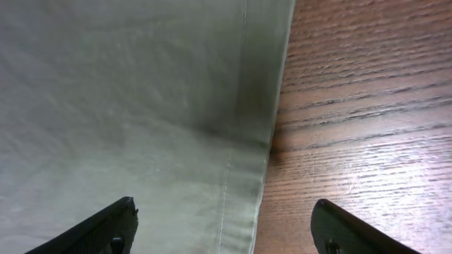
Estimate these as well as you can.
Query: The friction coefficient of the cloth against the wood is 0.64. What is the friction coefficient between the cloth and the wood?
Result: 0.64
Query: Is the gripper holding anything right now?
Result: No, nothing between its fingers
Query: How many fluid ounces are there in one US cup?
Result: 8 fluid ounces
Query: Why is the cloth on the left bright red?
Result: The cloth isn't bright red; it's a muted greyish green.
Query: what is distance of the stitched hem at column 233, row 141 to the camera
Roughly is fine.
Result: 5 in
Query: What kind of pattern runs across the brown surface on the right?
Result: Wood grain streaks
